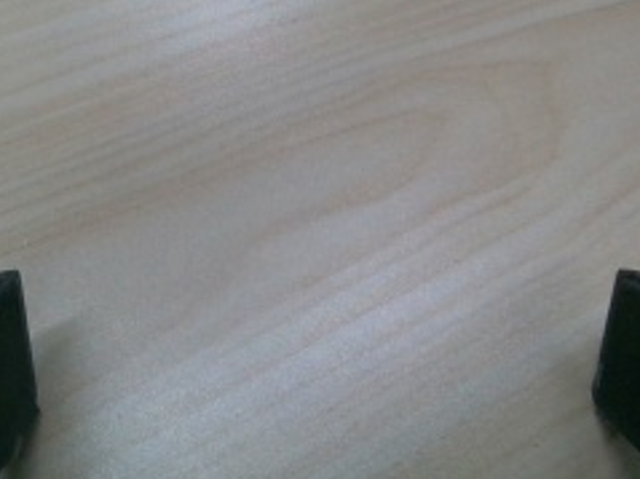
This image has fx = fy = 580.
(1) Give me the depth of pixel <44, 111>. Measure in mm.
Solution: 158 millimetres
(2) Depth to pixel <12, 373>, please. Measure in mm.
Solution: 86 millimetres
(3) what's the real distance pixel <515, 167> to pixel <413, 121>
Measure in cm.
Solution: 3 centimetres
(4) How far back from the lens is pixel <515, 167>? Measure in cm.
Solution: 17 centimetres
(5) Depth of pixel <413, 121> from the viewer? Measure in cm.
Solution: 17 centimetres
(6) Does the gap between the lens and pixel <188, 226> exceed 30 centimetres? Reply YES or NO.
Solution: NO
